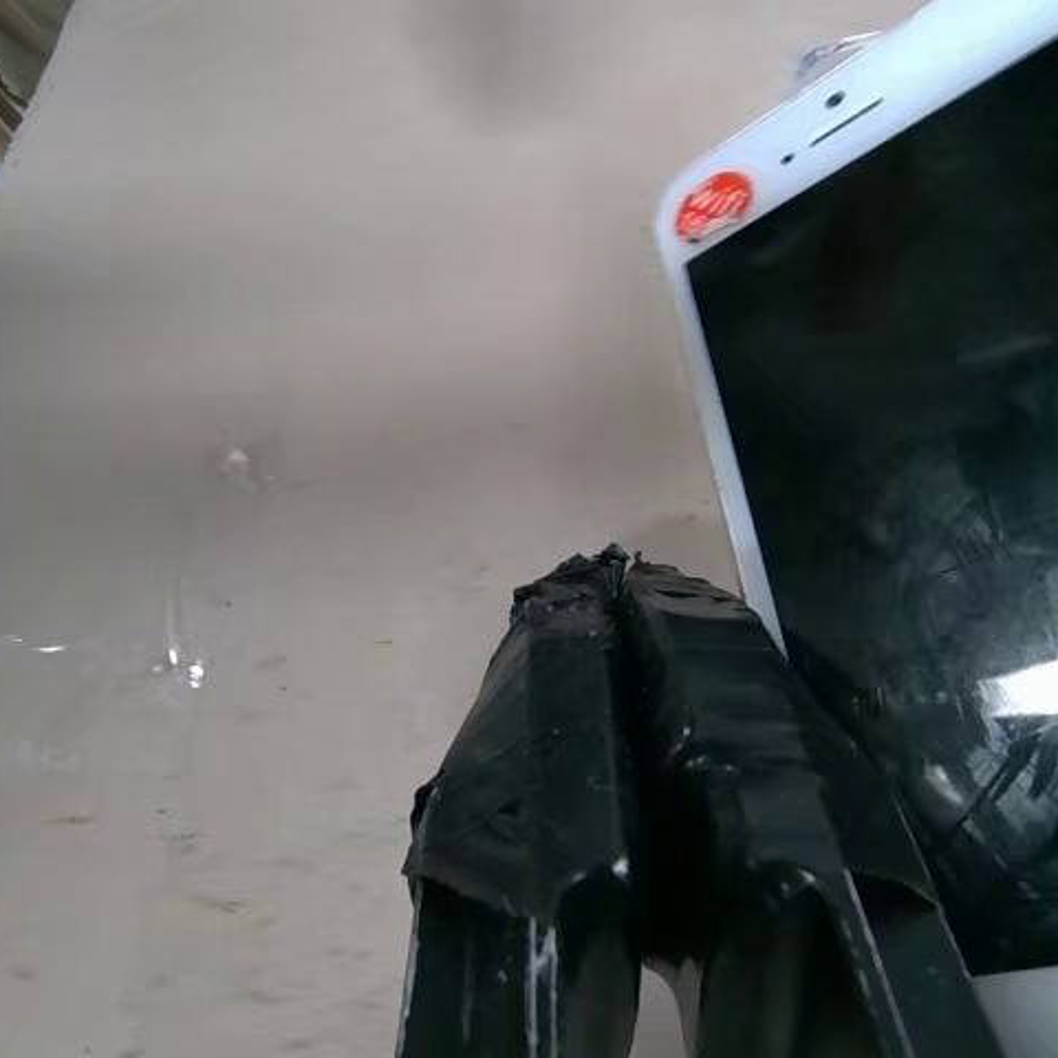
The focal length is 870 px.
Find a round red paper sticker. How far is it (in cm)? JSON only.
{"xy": [721, 199], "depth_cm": 11.6}
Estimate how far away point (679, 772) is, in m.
0.061
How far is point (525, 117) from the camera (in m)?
0.145
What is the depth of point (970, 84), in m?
0.101
